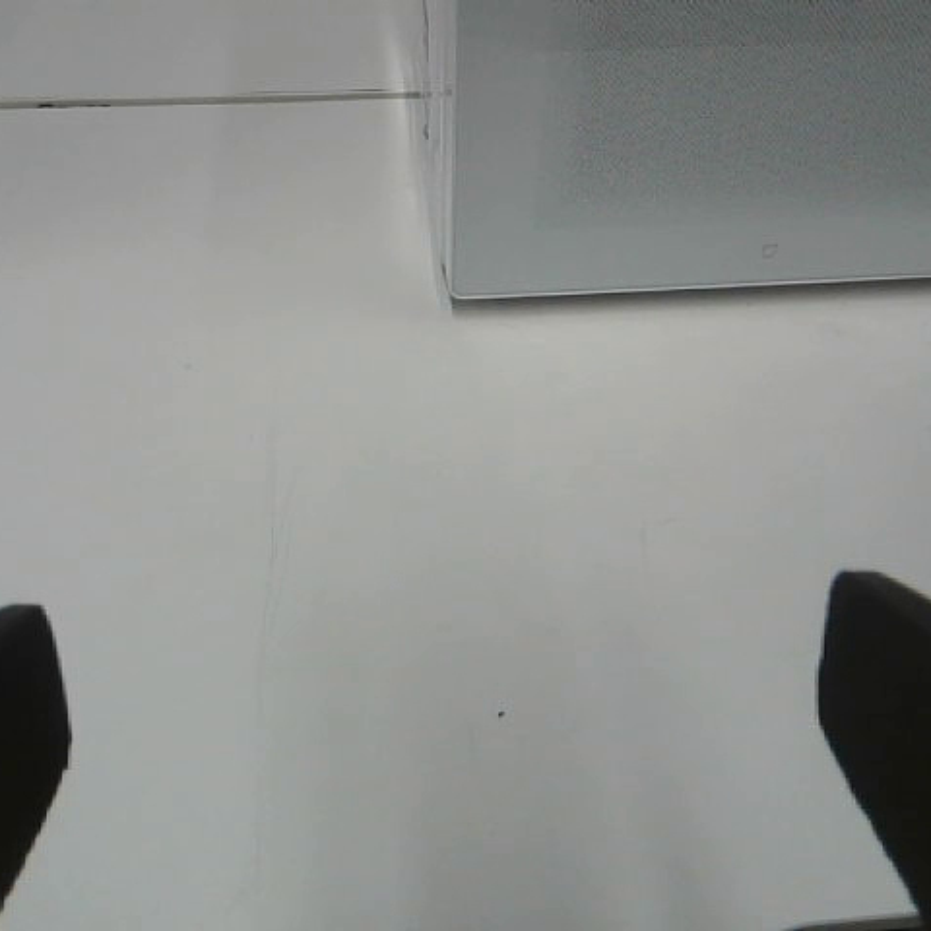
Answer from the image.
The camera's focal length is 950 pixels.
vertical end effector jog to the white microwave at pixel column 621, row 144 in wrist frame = 0.033 m up
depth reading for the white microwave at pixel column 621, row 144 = 0.468 m
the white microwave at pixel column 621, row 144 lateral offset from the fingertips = 0.090 m right
